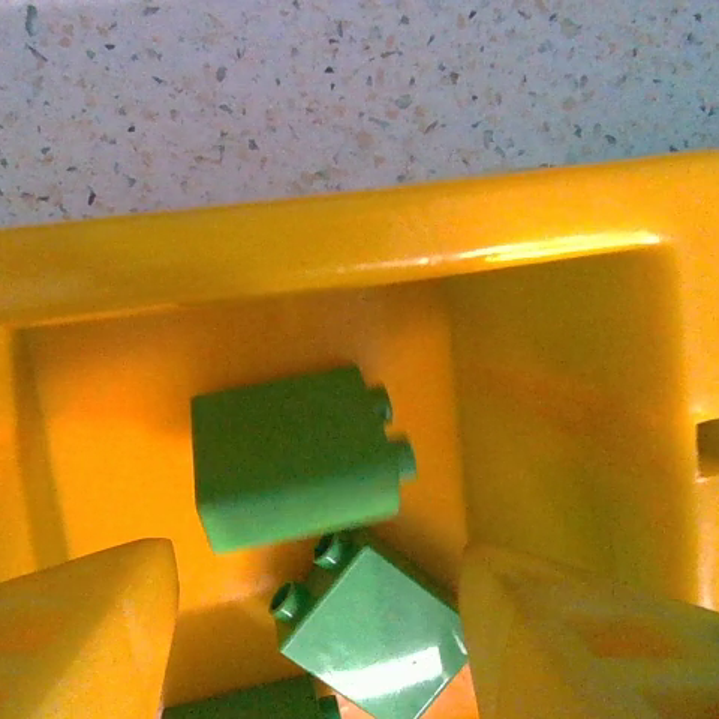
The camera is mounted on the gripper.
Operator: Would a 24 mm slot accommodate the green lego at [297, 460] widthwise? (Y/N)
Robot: N
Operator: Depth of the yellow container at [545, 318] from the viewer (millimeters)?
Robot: 94 mm.
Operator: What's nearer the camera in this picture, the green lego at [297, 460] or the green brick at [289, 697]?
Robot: It looks like the green lego is nearer.
